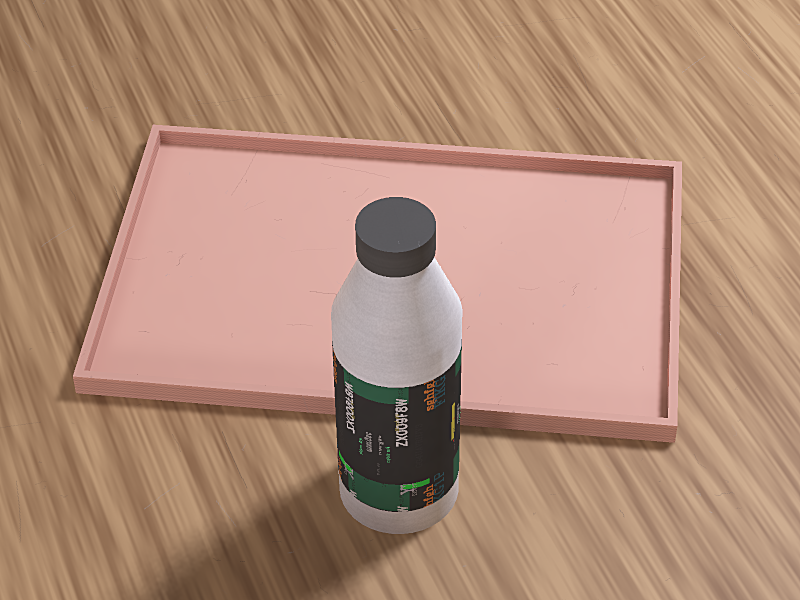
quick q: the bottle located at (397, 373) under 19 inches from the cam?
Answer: no
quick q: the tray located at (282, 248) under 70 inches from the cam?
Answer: yes
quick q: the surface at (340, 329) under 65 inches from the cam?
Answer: yes
